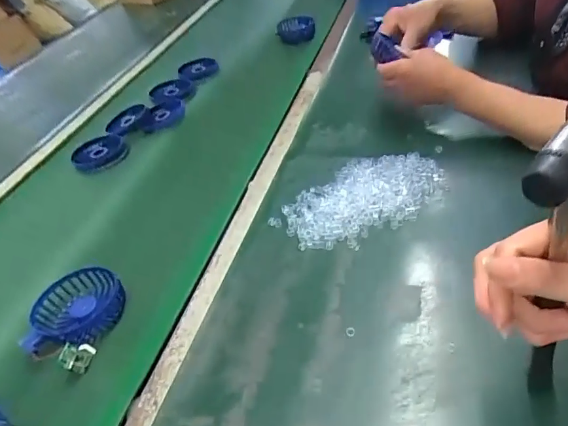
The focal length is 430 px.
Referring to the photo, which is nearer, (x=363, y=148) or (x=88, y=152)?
(x=363, y=148)

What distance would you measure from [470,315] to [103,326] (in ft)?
1.260

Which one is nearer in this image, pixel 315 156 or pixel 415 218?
pixel 415 218

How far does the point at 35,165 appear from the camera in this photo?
82.4 cm

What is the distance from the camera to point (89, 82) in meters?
1.759

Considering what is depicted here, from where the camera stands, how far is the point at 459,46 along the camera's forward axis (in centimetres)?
87.6

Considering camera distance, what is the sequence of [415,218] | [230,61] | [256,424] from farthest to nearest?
[230,61]
[415,218]
[256,424]

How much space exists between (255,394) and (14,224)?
854 millimetres

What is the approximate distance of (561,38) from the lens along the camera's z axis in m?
0.561

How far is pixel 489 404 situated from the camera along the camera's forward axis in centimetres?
31.7

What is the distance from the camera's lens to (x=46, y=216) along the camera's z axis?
104.6cm

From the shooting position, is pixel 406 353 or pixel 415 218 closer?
pixel 406 353

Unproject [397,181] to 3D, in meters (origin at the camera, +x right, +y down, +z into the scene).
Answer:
(0.148, -0.040, 0.533)

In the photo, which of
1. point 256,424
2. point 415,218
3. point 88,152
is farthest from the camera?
point 88,152

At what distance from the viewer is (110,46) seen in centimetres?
160.3

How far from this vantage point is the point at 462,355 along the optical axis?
0.354 m

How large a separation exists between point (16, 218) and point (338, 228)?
2.676 ft

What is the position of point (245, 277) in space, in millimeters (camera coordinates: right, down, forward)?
(-38, 71, 480)

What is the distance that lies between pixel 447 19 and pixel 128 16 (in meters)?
1.110

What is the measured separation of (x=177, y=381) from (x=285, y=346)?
0.102 meters

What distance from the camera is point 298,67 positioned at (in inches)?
44.10

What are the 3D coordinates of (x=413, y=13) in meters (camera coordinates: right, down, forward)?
(0.212, -0.320, 0.672)

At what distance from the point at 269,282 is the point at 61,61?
1546mm
